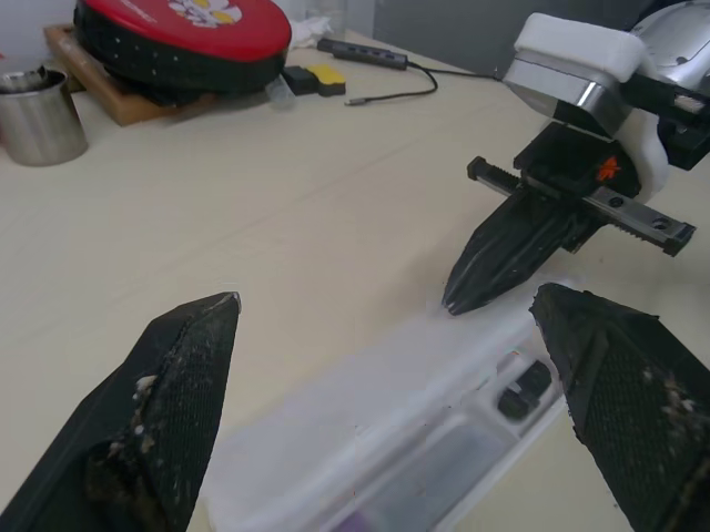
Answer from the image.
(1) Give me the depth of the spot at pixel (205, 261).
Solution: 35.0 cm.
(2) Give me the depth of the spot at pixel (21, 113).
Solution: 38.9 cm.
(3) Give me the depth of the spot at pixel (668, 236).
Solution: 19.3 cm.
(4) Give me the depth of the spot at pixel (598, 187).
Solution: 21.0 cm.
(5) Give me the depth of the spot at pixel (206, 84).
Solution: 47.8 cm.
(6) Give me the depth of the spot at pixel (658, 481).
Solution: 6.4 cm.
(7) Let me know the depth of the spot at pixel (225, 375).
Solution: 9.3 cm.
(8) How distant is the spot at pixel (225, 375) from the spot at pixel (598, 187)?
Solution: 19.6 cm.
